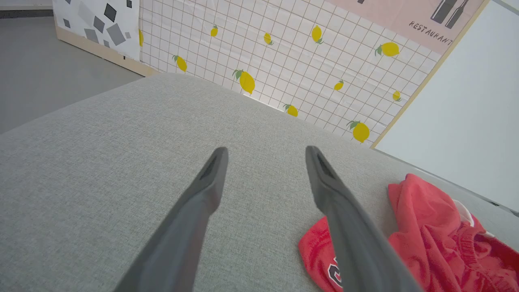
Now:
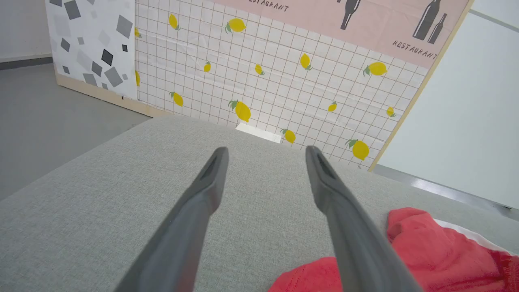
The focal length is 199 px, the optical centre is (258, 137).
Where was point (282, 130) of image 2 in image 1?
[285, 105]
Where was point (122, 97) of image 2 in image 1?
[124, 57]
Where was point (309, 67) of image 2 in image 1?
[320, 41]
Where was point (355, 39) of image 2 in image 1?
[371, 15]
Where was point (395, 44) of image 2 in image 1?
[411, 24]
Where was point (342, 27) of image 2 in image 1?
[359, 1]
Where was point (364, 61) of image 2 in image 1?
[377, 40]
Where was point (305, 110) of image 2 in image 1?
[311, 86]
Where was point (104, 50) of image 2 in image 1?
[108, 5]
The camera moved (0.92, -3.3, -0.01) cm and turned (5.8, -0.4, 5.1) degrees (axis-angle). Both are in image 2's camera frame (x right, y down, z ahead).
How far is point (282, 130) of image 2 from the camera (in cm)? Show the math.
Match in image 1: (285, 105)
Lens distortion: small
Without the rotation = (285, 105) rotated by (-5.8, 0.4, -5.1) degrees = (284, 123)
Parallax in y = 123 - 130 = -7 px, too small to triangulate
Depth ~ 96.0 cm
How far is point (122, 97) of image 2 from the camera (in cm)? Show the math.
Match in image 1: (124, 57)
Lens distortion: small
Without the rotation = (124, 57) rotated by (-5.8, 0.4, -5.1) degrees = (125, 91)
Parallax in y = 91 - 97 = -6 px, too small to triangulate
Depth ~ 105.4 cm
